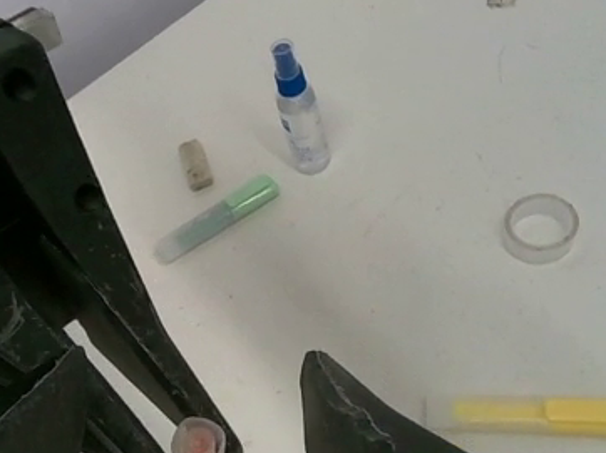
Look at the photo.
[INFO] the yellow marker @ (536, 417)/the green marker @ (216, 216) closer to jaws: yellow marker
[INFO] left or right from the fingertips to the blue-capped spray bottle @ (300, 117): right
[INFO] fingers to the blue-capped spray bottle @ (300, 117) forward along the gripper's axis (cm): 35.8
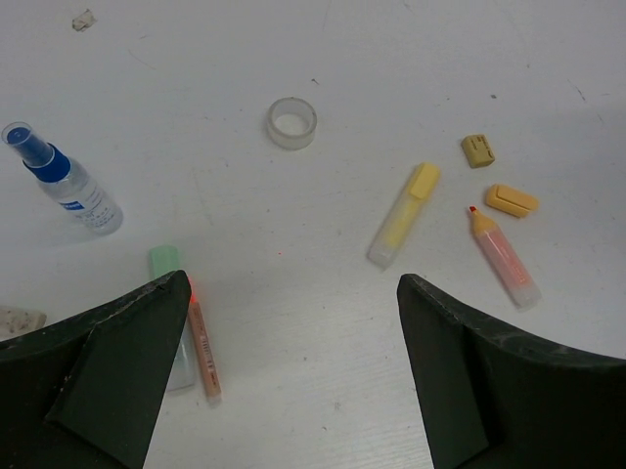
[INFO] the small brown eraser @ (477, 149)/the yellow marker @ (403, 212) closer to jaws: yellow marker
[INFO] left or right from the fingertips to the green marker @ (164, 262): left
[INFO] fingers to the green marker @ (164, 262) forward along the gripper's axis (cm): 10.8
